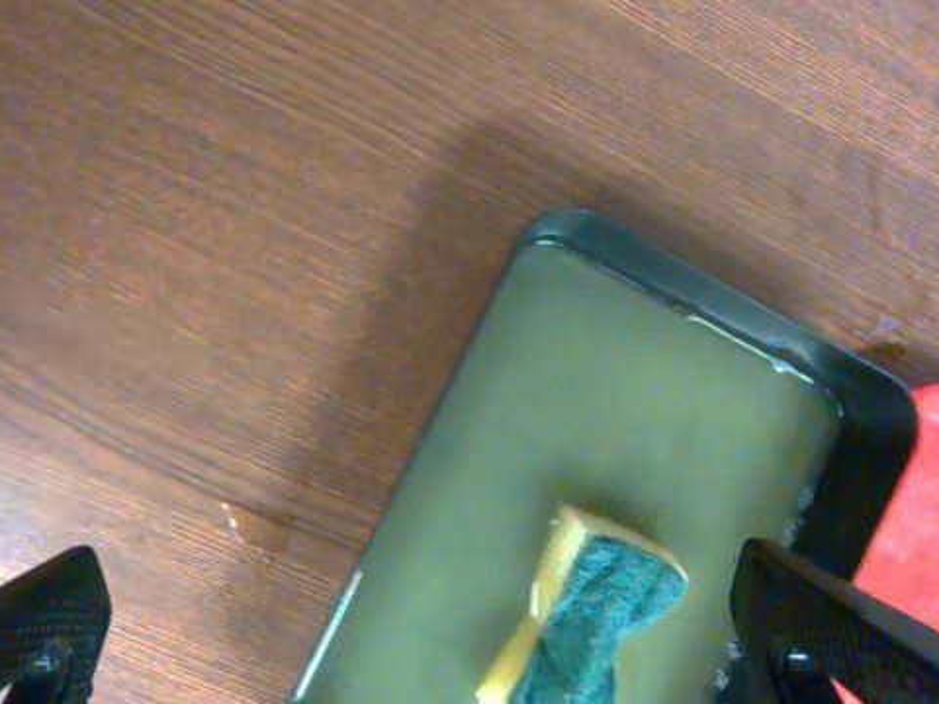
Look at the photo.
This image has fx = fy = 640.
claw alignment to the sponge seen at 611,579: Right 7.6 cm, then down 12.5 cm
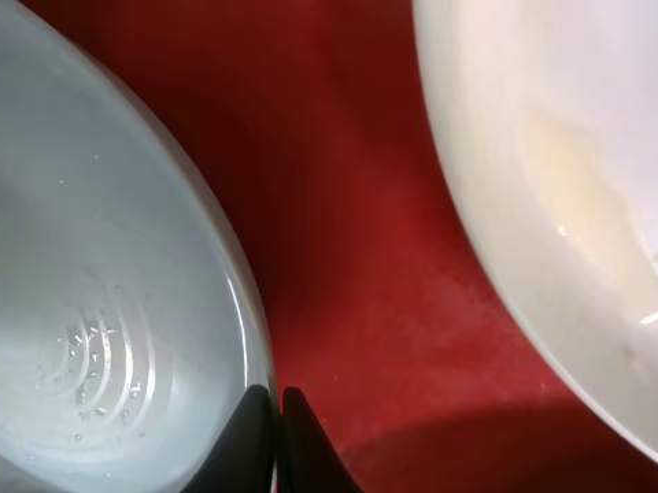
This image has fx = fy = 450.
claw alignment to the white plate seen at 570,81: Right 4.6 cm, then up 6.6 cm
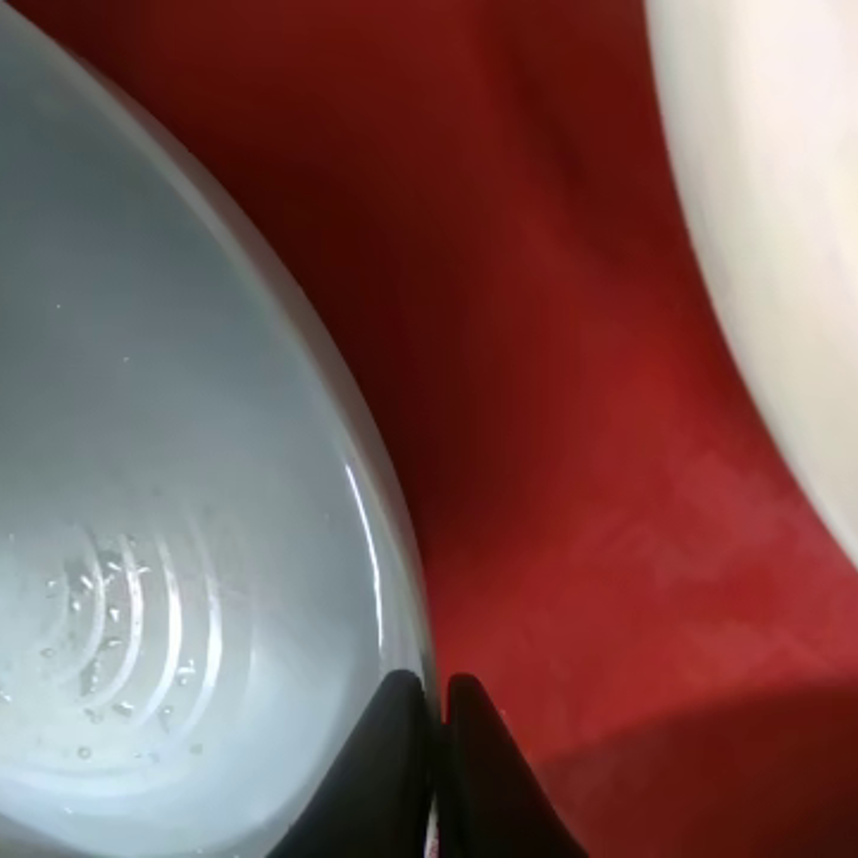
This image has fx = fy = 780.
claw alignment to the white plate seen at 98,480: Left 5.0 cm, then up 1.5 cm
